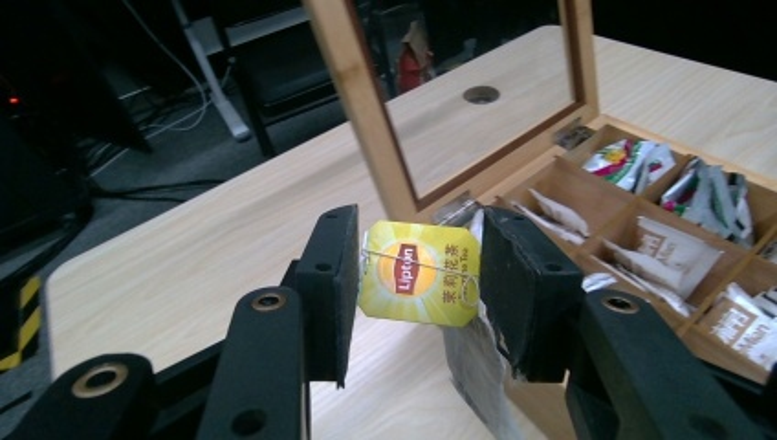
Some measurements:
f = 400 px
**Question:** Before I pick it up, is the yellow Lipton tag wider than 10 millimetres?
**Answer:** yes

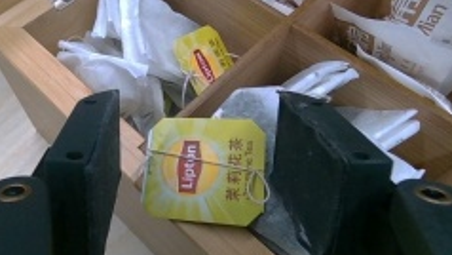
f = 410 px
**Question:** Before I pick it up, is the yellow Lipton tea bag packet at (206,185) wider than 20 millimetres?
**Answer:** yes

